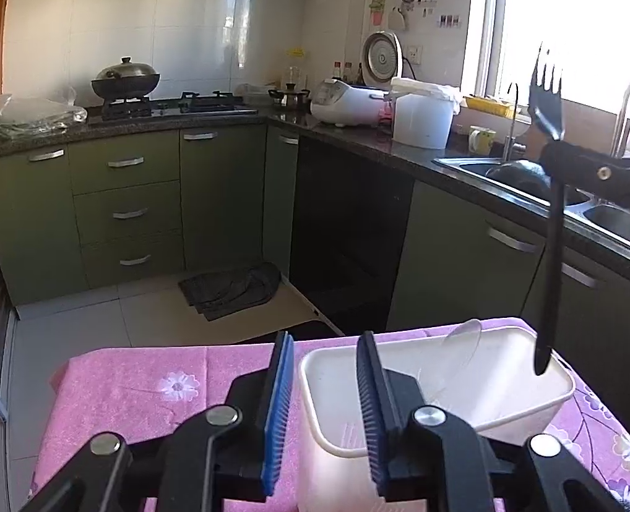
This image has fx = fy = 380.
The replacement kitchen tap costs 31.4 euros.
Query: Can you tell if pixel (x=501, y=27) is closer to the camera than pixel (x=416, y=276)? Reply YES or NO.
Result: NO
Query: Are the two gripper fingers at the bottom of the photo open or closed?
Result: The two gripper fingers are open, with a gap between them.
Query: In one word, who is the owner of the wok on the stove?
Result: Unknown
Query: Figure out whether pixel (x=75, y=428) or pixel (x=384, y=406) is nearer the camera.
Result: Pixel (x=384, y=406)
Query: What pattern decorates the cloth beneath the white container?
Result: The cloth is decorated with a floral pattern.
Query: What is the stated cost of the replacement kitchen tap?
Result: The stated cost of the replacement kitchen tap is 31.4 euros.
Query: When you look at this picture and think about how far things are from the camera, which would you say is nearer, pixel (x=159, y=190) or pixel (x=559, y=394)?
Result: Pixel (x=559, y=394)
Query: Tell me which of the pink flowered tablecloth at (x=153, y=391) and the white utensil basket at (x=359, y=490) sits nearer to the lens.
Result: The white utensil basket
